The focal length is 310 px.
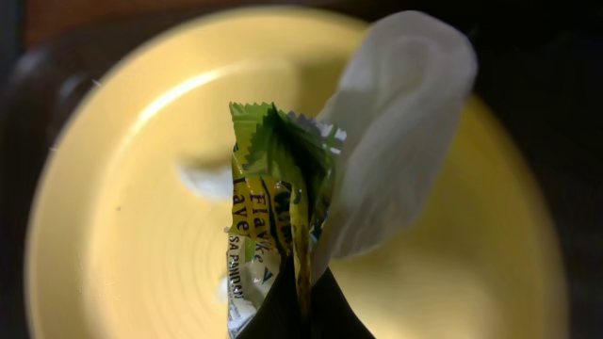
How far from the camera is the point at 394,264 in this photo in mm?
117

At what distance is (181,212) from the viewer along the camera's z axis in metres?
0.138

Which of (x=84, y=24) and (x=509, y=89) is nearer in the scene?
(x=509, y=89)

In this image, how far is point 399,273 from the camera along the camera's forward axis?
0.117 meters

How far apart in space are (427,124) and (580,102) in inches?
2.15

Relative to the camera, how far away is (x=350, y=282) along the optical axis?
0.121 metres

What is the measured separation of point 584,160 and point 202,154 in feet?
0.482

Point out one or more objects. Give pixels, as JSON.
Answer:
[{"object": "yellow-green snack wrapper", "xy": [268, 217]}]

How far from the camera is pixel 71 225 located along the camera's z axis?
134 millimetres

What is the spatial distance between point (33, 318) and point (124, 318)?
0.110 ft

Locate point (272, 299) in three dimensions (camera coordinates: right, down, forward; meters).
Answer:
(-0.006, 0.028, 0.066)

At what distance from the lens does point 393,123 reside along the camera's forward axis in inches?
4.40

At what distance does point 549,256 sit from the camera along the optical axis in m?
0.109

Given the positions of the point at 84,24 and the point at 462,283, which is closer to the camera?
the point at 462,283

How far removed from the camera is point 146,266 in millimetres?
140

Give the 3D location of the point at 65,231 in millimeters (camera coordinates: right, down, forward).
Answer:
(-103, 28, 133)

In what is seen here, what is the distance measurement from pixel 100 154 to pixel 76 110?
4.0cm
